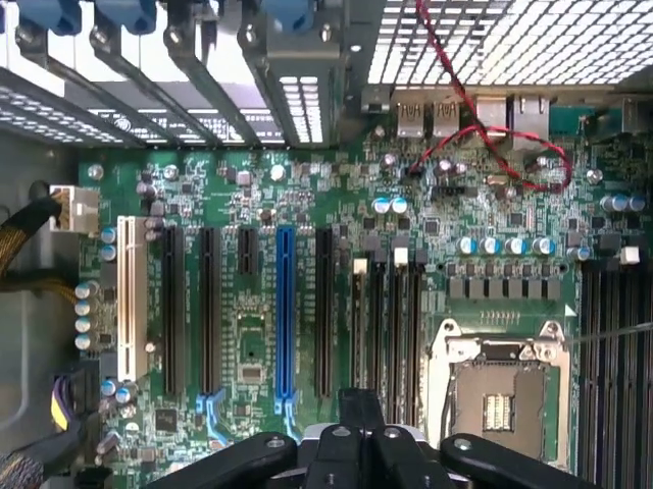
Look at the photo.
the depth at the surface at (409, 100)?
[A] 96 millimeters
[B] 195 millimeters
B
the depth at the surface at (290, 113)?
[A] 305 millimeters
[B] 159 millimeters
B
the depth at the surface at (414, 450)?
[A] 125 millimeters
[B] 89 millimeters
B
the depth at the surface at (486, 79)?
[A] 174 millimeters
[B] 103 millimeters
A
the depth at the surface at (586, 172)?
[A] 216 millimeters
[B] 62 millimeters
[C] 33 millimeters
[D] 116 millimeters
A
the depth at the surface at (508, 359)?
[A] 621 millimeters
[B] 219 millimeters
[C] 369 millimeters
B
